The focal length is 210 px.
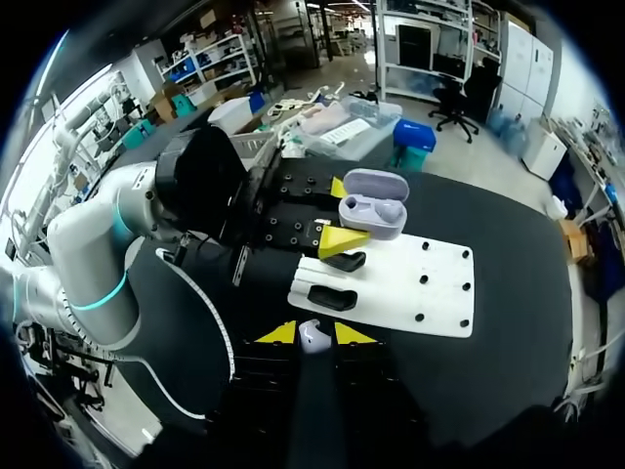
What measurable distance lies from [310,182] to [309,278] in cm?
18.6

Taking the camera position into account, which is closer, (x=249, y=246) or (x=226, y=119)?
(x=249, y=246)

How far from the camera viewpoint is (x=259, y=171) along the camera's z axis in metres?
0.170

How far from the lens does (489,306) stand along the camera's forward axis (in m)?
0.247

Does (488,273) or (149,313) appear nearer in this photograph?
(488,273)

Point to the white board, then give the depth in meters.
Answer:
(430,283), 0.284 meters

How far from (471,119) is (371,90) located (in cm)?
160.8

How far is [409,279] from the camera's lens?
293mm

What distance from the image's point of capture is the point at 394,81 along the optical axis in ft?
6.900

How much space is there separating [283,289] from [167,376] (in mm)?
308

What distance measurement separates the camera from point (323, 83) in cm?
289.9

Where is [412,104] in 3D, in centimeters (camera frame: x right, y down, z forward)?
(133.8, -197.8, 215.3)

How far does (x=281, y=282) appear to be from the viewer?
0.331m

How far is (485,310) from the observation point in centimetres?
24.7

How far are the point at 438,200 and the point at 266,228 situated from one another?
0.368 metres

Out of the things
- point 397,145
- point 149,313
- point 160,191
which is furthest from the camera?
point 397,145

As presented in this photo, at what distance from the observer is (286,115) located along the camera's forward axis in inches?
38.26

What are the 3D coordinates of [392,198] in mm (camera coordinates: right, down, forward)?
(56, -34, 142)
